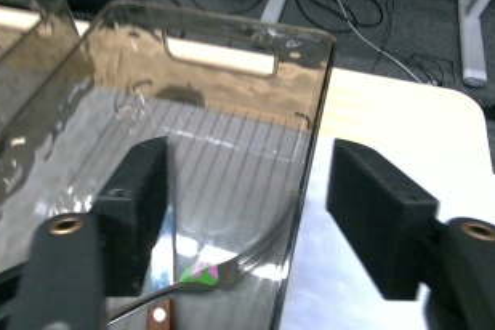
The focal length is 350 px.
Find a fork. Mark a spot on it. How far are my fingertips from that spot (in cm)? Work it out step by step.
Where the fingertips would meet: pixel (242, 158), depth ≈ 11.2 cm
Fork: pixel (204, 277), depth ≈ 19.8 cm
Forward = object depth - fingertip depth = 19.8 - 11.2 = 8.6 cm
Right of the fingertips ≈ -1.5 cm
Down from the fingertips ≈ 7.3 cm
Distance = √(forward² + right² + down²) = √(8.6² + (-1.5)² + 7.3²) = 11.4 cm
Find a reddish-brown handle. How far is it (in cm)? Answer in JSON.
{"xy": [160, 309], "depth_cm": 18.4}
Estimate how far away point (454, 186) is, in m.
0.228
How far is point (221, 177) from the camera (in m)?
0.236
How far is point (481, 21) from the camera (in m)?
1.323
